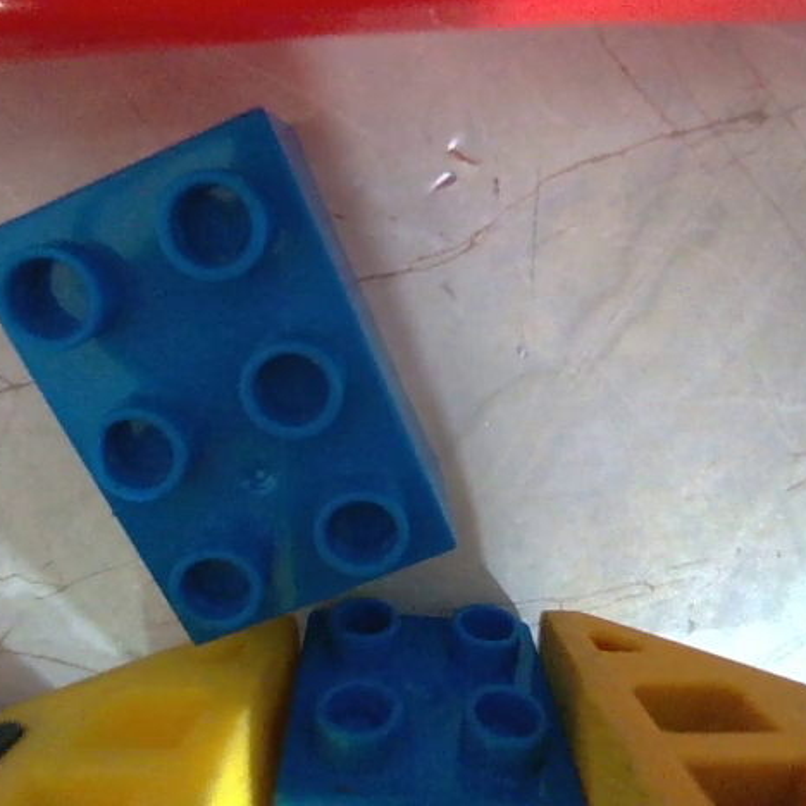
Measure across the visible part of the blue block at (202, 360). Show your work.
Physical size: about 4.5 cm
Endpoints: (118, 173), (311, 602)
Size in the image = sqrt((311 - 118)^2 + (602 - 173)^2) = 470 px
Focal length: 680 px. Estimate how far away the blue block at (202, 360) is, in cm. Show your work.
Depth = focal length * physical size / size in the image = 680 * 4.5 / 470 = 6.5 cm
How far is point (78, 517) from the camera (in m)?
0.09
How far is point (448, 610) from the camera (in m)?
0.10
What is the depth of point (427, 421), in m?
0.09
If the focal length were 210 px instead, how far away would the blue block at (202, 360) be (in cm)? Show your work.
Depth = focal length * physical size / size in the image = 210 * 4.5 / 470 = 2.0 cm
